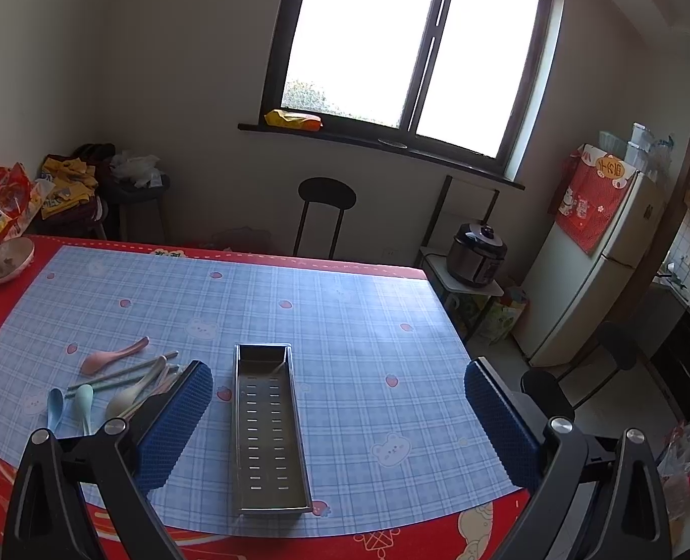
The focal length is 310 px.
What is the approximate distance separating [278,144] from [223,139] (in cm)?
25.0

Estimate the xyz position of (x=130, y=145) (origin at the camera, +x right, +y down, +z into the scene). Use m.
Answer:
(-0.994, -0.623, 1.092)

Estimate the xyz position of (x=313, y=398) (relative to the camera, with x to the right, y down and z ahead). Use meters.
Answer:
(-0.052, 0.197, 0.487)

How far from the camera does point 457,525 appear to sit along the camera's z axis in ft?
1.093

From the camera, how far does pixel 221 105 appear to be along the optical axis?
1110 millimetres

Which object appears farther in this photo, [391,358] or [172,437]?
[391,358]

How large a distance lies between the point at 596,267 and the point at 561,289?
28.0cm

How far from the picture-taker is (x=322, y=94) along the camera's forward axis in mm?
1270

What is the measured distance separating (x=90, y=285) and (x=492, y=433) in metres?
0.773

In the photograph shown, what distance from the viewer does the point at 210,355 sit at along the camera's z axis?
0.502m

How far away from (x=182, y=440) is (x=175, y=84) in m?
1.450

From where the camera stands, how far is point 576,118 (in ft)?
4.266

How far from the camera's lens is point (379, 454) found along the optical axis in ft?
1.395

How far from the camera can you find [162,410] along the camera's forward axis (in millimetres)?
77

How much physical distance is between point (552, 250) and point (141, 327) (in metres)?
2.008

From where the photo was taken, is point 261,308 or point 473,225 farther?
point 473,225

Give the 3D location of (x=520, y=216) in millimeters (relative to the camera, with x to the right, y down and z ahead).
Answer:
(1104, -388, 1704)

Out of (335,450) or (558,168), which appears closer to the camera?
(335,450)

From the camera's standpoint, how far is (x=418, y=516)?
345mm

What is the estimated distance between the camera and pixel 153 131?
3.582ft

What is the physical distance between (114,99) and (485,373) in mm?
1628

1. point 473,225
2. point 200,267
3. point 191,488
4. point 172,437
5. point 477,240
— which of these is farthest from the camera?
point 473,225

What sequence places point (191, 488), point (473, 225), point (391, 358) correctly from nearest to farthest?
point (191, 488), point (391, 358), point (473, 225)
